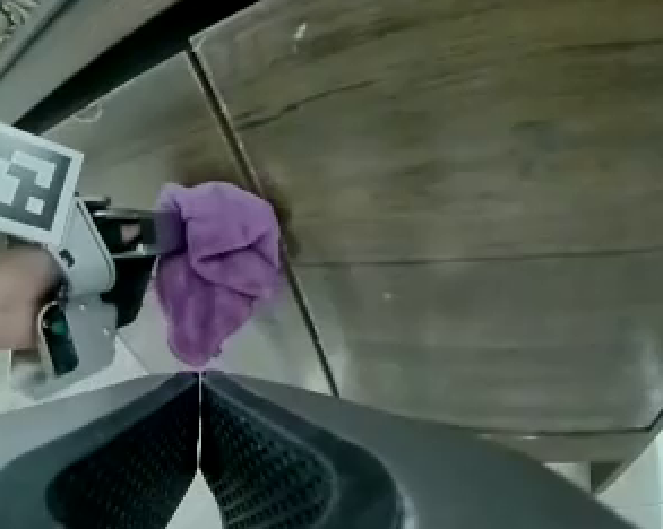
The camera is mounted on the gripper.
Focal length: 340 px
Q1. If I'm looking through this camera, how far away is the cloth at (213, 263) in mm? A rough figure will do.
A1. Relative to the camera, the cloth at (213, 263) sits at a depth of 258 mm.

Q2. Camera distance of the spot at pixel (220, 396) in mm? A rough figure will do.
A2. Measured from the camera, the spot at pixel (220, 396) is 97 mm away.

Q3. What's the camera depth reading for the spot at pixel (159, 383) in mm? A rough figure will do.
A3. Measured from the camera, the spot at pixel (159, 383) is 94 mm away.

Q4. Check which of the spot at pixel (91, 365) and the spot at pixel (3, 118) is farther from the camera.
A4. Comparing how far the spot at pixel (91, 365) and the spot at pixel (3, 118) are from the camera, the farther is the spot at pixel (3, 118).

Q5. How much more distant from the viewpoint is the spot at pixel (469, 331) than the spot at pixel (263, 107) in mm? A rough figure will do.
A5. In this image, the spot at pixel (469, 331) is behind the spot at pixel (263, 107) by roughly 94 mm.

